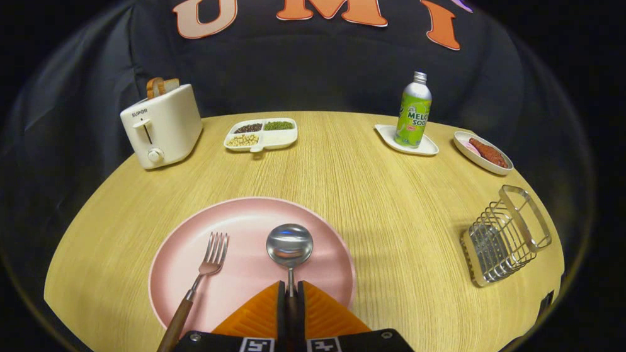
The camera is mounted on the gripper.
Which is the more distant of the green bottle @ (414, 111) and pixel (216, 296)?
The green bottle @ (414, 111) is the more distant one.
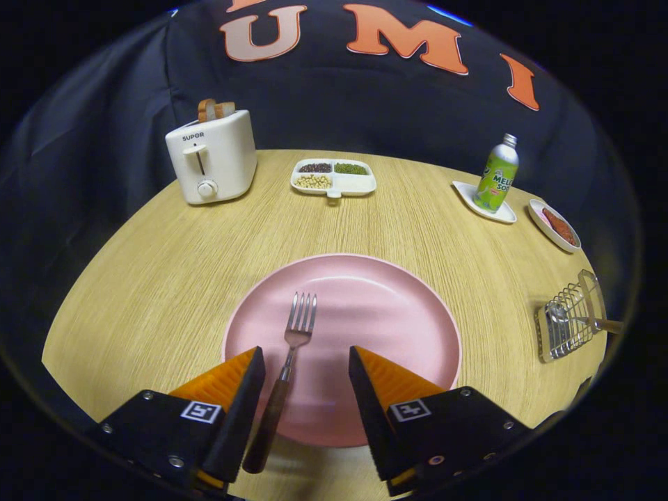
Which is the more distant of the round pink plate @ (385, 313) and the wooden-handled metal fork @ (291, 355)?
The round pink plate is the more distant one.
